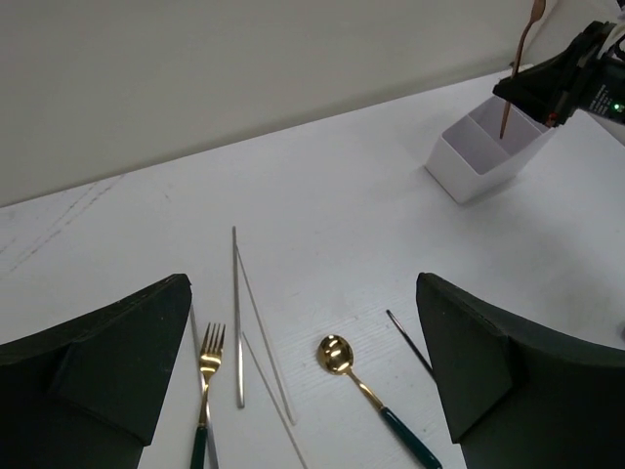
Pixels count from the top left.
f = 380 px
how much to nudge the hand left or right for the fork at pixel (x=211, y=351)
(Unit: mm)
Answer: 115 millimetres to the left or so.
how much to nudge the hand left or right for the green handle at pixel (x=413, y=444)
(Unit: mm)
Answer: 113 millimetres to the right or so.
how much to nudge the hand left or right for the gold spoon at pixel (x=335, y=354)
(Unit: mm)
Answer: 30 millimetres to the right or so.
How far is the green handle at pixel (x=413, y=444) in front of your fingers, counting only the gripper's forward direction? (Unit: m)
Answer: Roughly 0.006 metres.
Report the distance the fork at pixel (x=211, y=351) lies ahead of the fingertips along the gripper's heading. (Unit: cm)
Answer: It's 9.8 centimetres.
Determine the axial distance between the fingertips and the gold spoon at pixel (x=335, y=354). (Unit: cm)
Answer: Looks like 9.7 centimetres.
